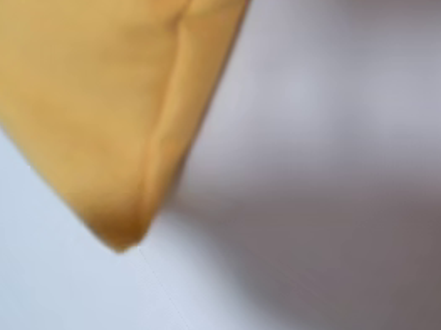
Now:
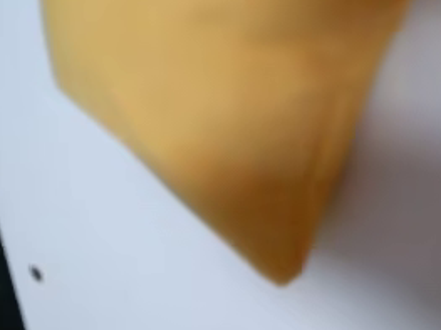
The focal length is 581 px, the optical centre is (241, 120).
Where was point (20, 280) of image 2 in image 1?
out of view
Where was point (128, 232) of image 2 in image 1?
out of view
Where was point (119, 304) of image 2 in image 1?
out of view
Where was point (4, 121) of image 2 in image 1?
out of view
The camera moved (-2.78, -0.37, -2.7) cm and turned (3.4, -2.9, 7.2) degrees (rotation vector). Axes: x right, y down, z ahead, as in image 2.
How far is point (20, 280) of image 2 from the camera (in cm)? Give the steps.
Match in image 1: out of view, so can't triangulate
Estimated depth ≈ 30.3 cm
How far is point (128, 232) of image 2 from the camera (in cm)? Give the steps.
Match in image 1: out of view, so can't triangulate
Estimated depth ≈ 24.1 cm
